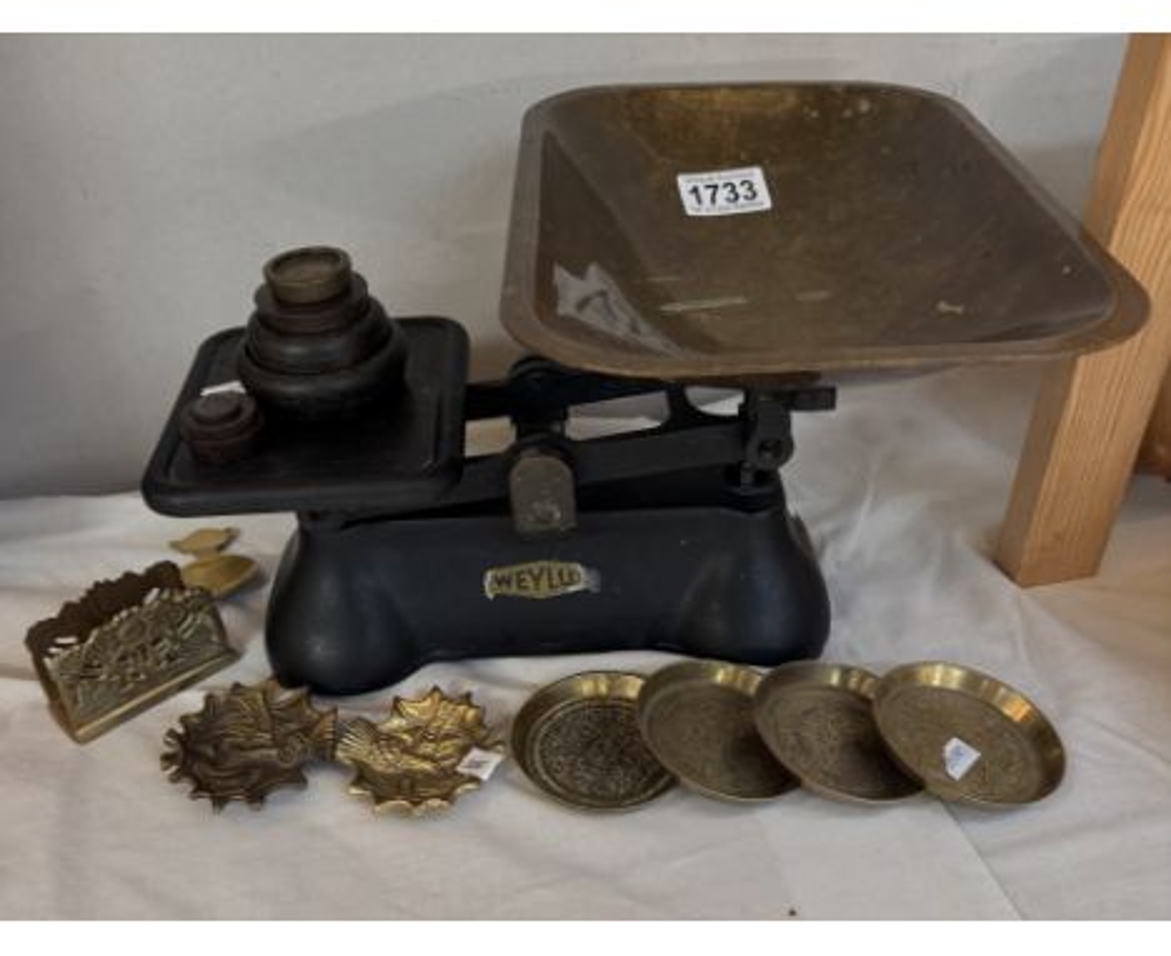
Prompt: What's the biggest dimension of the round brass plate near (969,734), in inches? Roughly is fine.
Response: Probably 3 in.

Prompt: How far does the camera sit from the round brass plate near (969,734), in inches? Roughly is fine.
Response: 30 in, roughly.

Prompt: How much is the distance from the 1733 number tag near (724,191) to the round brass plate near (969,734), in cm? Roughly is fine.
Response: ~28 cm

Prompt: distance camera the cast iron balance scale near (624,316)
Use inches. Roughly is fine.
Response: That's 29 in.

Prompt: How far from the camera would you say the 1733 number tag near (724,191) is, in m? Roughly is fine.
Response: Looks like 0.83 m.

